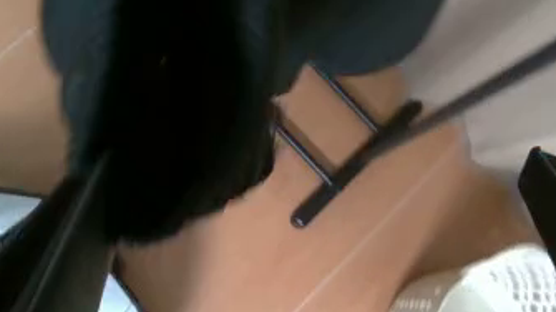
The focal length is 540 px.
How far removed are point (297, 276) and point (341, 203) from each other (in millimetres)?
188

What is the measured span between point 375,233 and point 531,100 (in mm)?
424

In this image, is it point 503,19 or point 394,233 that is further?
point 394,233

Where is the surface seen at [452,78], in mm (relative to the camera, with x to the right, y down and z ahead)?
(354, -155, 1092)

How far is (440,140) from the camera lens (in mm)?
1257

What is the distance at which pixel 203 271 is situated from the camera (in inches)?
44.33

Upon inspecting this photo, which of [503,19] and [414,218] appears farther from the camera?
[414,218]

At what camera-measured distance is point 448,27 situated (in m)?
1.063

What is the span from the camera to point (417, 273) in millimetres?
1195

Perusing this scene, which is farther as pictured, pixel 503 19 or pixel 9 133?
pixel 9 133

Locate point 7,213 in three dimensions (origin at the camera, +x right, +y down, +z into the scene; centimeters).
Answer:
(-42.5, 9.1, 84.7)

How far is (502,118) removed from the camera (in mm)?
1106

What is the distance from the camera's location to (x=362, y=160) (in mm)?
1170

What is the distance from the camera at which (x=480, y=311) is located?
1.187 metres

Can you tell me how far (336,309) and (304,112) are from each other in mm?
443

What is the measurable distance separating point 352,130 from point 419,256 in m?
0.323

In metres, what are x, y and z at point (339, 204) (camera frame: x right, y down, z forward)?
(0.139, 0.110, 1.196)

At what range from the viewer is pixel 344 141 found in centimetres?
122.2

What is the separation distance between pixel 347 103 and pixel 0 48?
29.55 inches

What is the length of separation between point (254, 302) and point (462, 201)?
532 mm

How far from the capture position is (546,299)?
105.5cm
